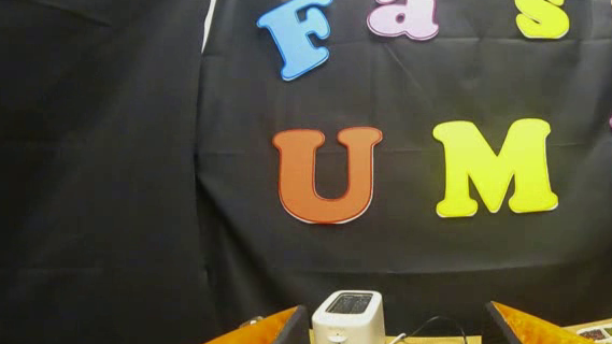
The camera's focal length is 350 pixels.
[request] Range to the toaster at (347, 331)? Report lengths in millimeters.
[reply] Around 583 mm.
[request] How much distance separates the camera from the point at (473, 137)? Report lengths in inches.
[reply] Around 33.7 in.
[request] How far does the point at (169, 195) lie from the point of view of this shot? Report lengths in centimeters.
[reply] Around 96.3 cm.
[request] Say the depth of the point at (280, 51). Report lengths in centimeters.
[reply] Around 106.8 cm.
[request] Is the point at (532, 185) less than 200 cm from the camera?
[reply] Yes.
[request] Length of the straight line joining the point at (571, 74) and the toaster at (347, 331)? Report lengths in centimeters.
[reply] Around 100.9 cm.
